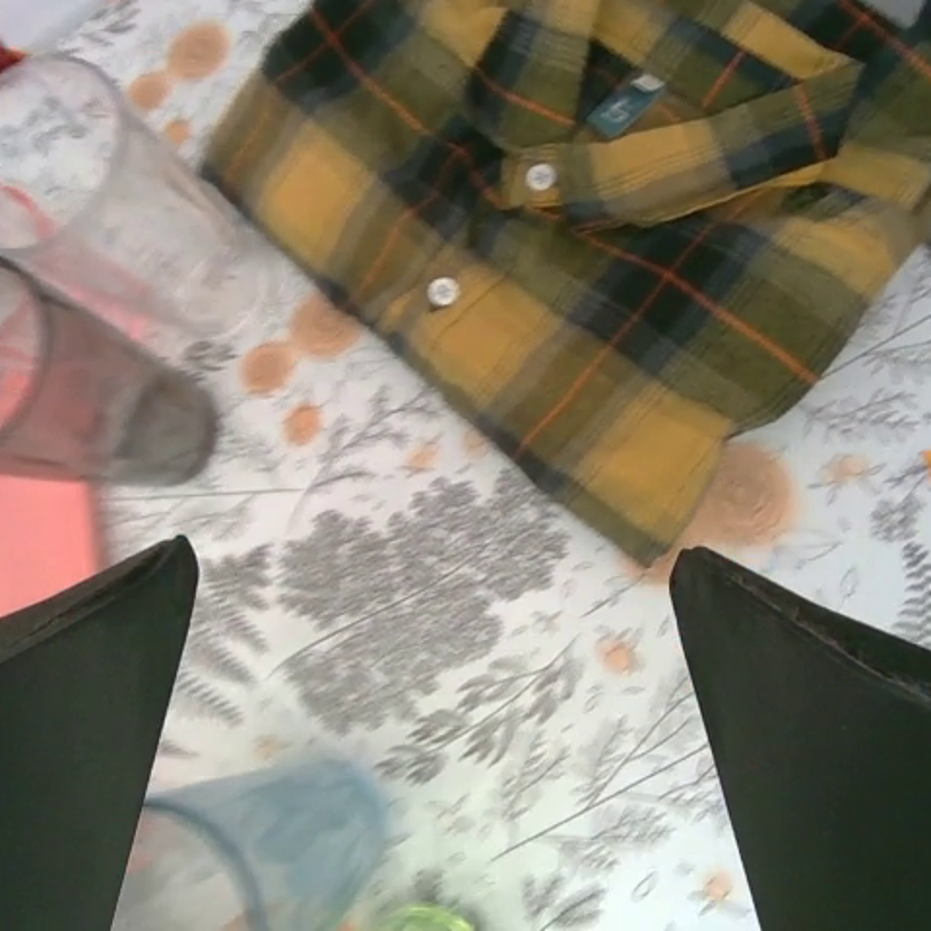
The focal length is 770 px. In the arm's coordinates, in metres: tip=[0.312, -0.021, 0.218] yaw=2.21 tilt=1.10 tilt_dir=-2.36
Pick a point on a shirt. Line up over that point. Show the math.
Shirt: pixel (592, 214)
Where the gripper would land: (565, 600)
Gap right in the picture ~ 0.024 m
Gap up in the picture ~ 0.164 m
Picture right, in the arm's axes = (cos(yaw), sin(yaw)) = (cos(2.21), sin(2.21)) = (-0.597, 0.803)
Picture up, in the arm's axes = (-sin(yaw), cos(yaw)) = (-0.803, -0.597)
Move = gap right * picture right + gap up * picture up = 0.024 * (-0.597, 0.803) + 0.164 * (-0.803, -0.597) = (-0.146, -0.079) m
New position = tip + move = (0.312, -0.021) + (-0.146, -0.079) = (0.166, -0.100) m
Length of the move = sqrt((-0.146)**2 + (-0.079)**2) = 0.166 m
Already lined up (within 0.02 m)? 0.166 >= 0.02, so no
